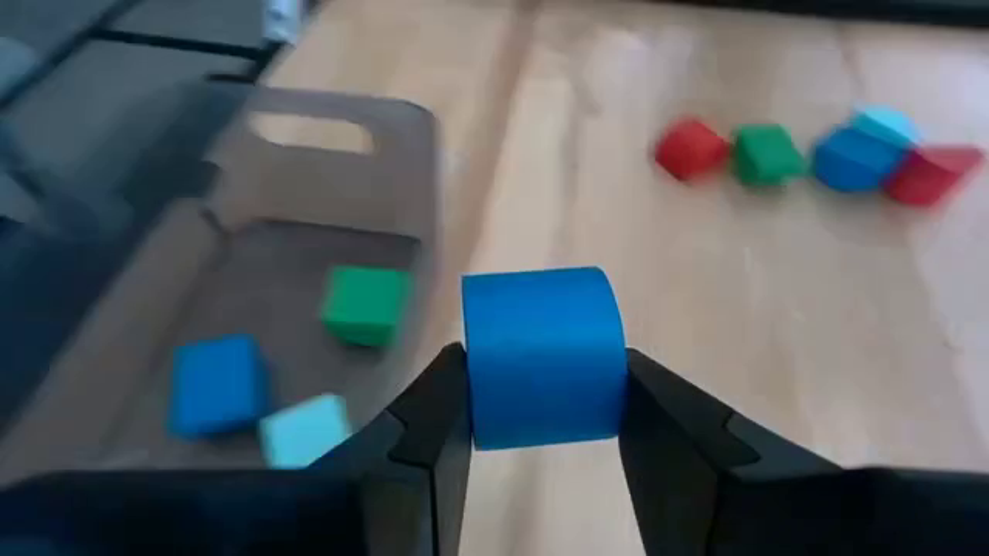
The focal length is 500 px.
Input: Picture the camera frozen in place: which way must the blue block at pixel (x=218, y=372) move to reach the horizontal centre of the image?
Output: right
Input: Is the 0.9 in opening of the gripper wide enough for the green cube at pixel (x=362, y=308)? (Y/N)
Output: N
